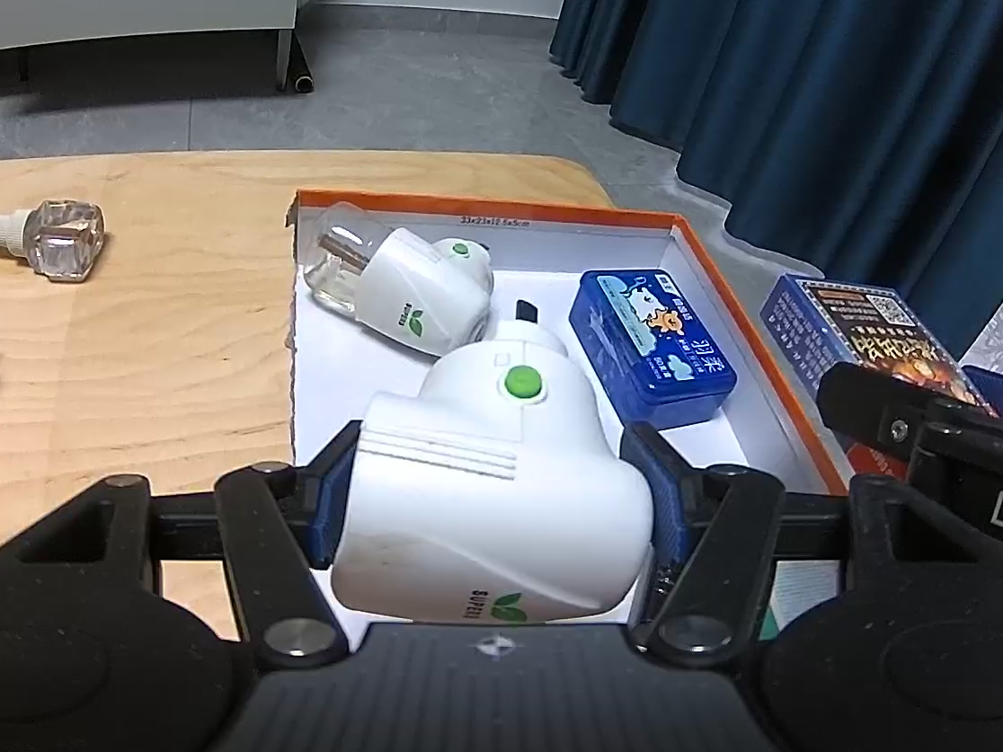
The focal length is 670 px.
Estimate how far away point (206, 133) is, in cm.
113.8
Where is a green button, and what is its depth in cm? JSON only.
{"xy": [520, 381], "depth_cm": 13.2}
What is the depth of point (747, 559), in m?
0.073
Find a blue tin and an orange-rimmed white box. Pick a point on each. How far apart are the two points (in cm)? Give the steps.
Blue tin: at (655, 357), depth ≈ 31.6 cm
Orange-rimmed white box: at (540, 247), depth ≈ 38.5 cm
Offset in the image plane ≈ 7.6 cm
Depth offset = 38.5 − 31.6 = 6.9 cm
Distance = √(offset in the image plane² + depth offset²) = √(7.6² + 6.9²) = 10.3 cm
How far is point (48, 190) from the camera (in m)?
0.364
